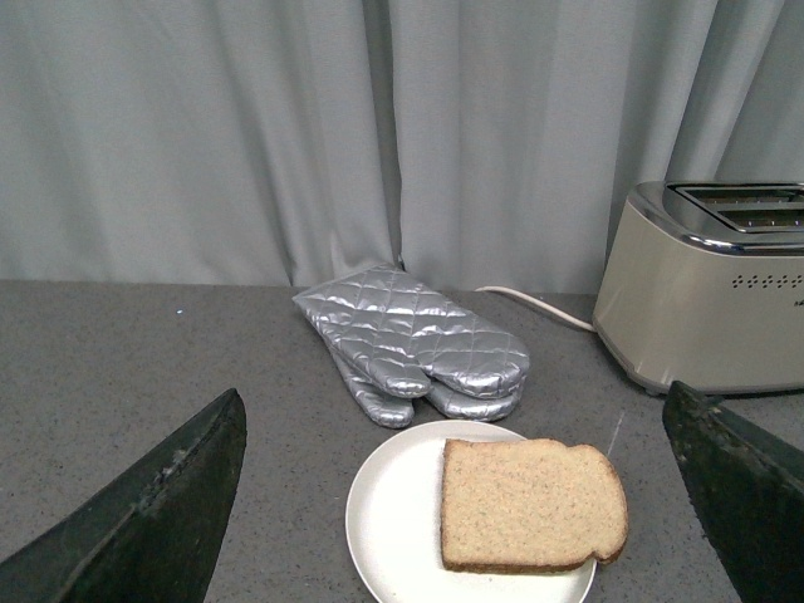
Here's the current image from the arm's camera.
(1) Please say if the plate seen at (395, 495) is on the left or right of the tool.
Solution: left
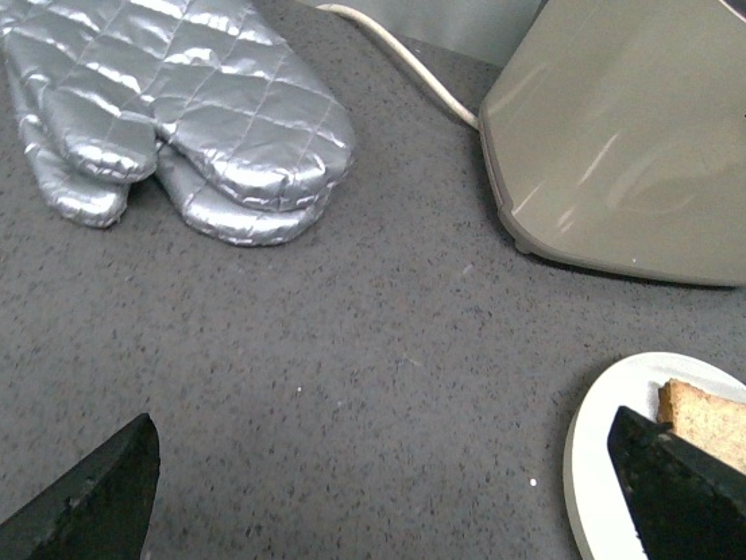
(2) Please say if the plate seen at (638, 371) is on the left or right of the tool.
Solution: right
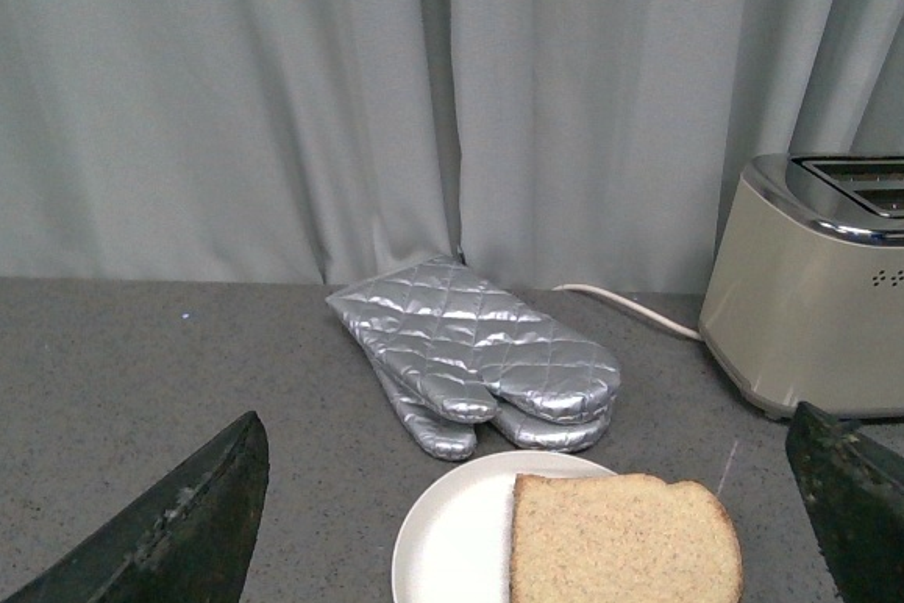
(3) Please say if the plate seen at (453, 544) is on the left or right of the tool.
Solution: left
